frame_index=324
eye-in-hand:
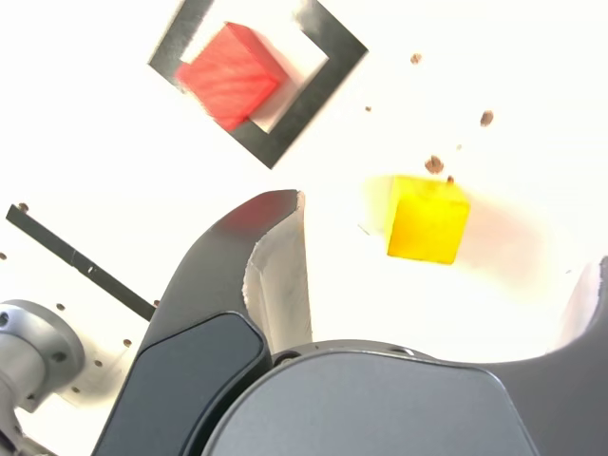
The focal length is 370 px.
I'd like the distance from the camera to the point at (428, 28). 0.208 m
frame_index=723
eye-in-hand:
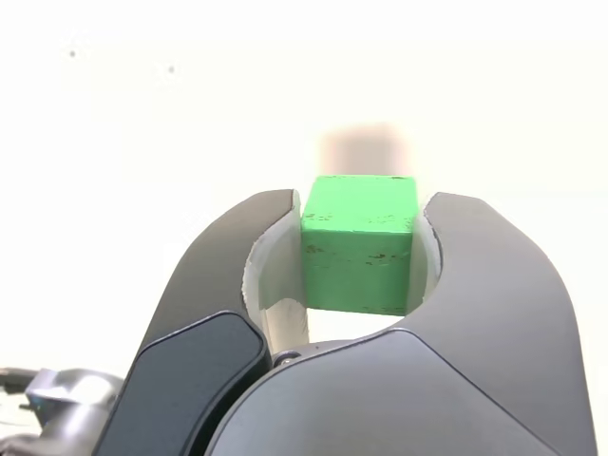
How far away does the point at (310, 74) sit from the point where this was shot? 0.211 m
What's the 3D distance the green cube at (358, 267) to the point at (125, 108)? 0.193 m
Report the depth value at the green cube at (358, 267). 0.113 m
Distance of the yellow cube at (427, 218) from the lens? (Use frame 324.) 0.213 m
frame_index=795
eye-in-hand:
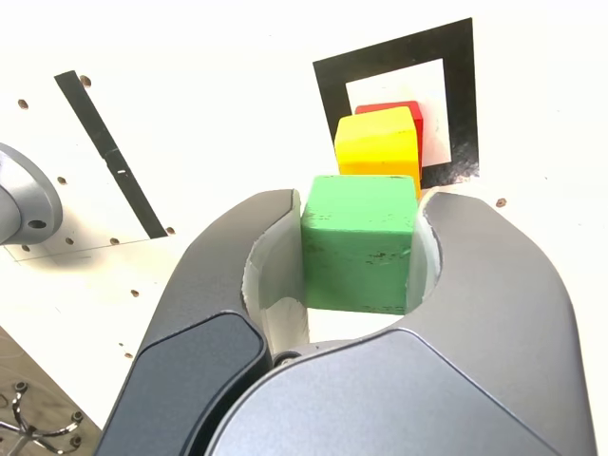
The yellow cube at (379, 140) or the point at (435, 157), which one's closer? the yellow cube at (379, 140)
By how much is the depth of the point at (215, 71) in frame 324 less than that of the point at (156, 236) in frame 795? 0.148 m
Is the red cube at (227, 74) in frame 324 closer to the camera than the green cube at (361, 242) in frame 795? no
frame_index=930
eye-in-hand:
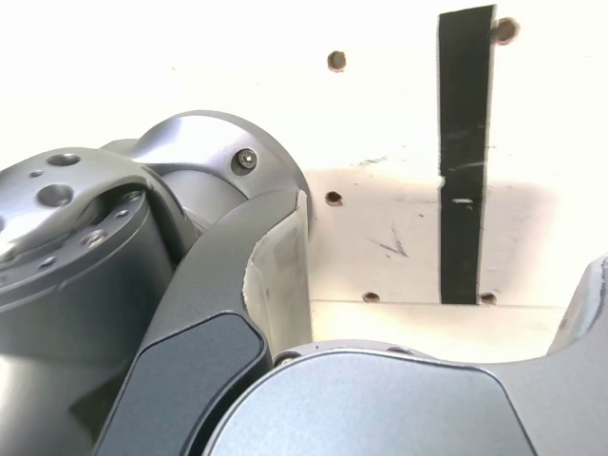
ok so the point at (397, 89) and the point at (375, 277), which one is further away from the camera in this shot the point at (375, 277)
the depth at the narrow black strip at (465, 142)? 0.164 m
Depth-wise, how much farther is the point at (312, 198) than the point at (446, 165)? 0.026 m
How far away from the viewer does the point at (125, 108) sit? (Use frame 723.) 0.230 m
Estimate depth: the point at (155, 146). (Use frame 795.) 0.294 m
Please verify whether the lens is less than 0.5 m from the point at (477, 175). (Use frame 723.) yes
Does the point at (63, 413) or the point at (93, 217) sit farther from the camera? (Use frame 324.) the point at (63, 413)
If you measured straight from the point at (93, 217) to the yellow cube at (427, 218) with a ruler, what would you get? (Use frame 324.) 0.256 m
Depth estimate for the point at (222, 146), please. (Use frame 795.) 0.285 m
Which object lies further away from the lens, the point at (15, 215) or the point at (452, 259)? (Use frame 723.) the point at (15, 215)
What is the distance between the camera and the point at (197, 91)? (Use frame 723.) 0.221 m
